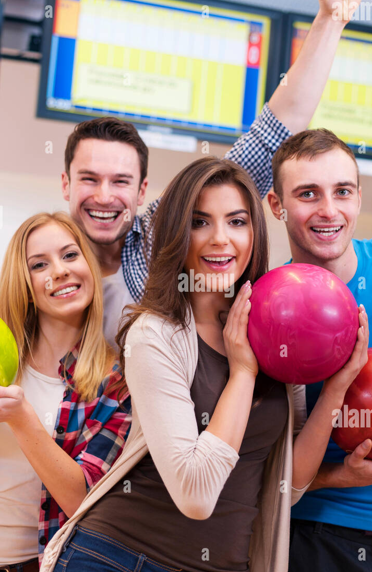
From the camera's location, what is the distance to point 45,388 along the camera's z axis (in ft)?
6.63

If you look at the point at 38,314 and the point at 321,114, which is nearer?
the point at 38,314

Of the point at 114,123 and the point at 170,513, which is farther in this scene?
the point at 114,123

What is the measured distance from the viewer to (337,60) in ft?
9.89

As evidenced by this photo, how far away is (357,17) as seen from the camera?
305cm

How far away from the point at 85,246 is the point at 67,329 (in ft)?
0.91

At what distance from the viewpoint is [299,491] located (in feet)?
5.63

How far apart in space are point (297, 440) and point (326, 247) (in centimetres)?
53

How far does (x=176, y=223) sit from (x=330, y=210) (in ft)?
1.54

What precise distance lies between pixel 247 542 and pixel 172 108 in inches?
74.0

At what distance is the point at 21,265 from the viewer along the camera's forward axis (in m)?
2.11

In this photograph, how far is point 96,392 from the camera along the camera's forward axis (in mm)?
1950

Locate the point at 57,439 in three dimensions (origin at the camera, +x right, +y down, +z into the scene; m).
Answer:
(-0.36, 0.43, 1.92)

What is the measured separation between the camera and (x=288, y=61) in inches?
116

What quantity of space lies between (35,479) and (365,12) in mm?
2428

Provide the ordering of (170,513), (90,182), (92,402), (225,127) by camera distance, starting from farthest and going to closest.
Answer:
(225,127), (90,182), (92,402), (170,513)

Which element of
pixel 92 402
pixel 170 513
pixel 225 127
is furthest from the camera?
pixel 225 127

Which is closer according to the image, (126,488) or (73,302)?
(126,488)

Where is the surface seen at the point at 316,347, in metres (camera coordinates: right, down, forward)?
(0.30, 0.14, 1.53)

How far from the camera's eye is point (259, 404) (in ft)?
5.35

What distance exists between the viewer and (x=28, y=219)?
2.22 metres

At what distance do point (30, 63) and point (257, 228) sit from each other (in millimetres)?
2002

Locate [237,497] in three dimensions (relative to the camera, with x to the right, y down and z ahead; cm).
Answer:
(12, 49, 158)
